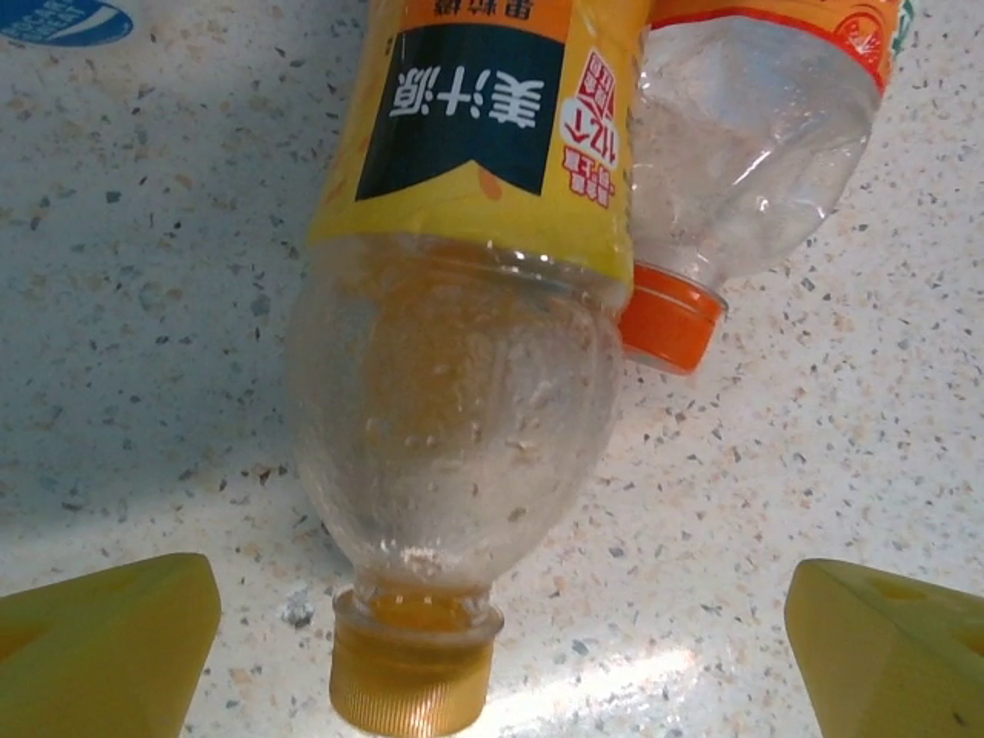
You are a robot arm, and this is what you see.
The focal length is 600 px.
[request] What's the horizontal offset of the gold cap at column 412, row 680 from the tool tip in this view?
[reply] left 1.5 cm
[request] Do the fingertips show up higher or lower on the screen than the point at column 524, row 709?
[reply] higher
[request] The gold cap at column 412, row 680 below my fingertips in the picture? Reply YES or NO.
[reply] YES
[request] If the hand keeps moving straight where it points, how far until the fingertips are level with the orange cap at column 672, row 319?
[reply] 5.4 cm
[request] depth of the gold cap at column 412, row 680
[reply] 10.2 cm
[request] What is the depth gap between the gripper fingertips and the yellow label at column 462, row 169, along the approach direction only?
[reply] 2.7 cm
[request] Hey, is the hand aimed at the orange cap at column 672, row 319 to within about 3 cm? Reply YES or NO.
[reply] NO
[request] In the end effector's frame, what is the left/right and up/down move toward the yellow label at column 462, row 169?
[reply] left 0.6 cm and up 5.8 cm
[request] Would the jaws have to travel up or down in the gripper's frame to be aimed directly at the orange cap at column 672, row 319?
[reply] up
